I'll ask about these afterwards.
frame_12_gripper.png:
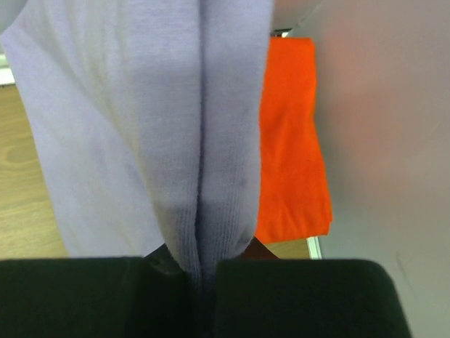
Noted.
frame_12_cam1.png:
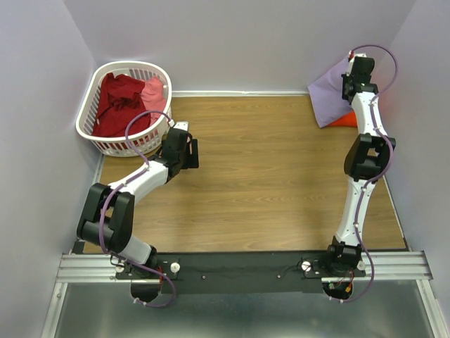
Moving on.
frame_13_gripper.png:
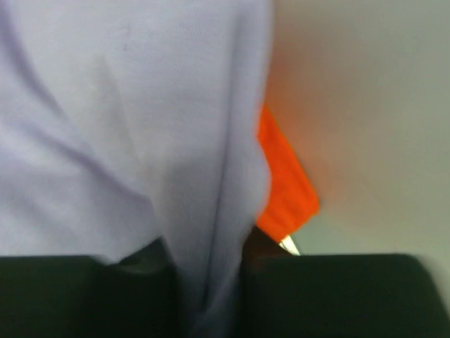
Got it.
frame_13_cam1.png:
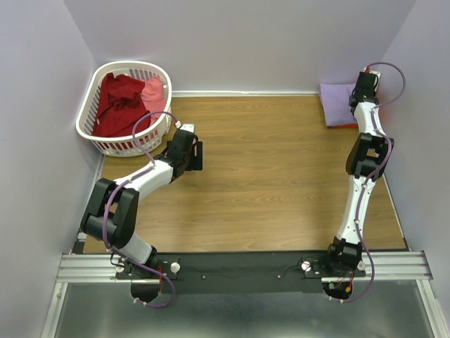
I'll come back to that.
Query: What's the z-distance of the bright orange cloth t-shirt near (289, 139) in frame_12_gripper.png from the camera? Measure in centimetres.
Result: Roughly 28.5 cm from the viewpoint.
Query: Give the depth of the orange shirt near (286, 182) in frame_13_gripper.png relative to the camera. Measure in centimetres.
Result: The depth is 20.8 cm.
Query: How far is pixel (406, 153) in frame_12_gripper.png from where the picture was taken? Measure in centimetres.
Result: About 21.7 cm.
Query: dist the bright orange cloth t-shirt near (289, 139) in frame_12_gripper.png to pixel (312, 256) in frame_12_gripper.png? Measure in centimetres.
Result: Just about 13.2 cm.
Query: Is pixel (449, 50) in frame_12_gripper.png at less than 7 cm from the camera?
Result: nope
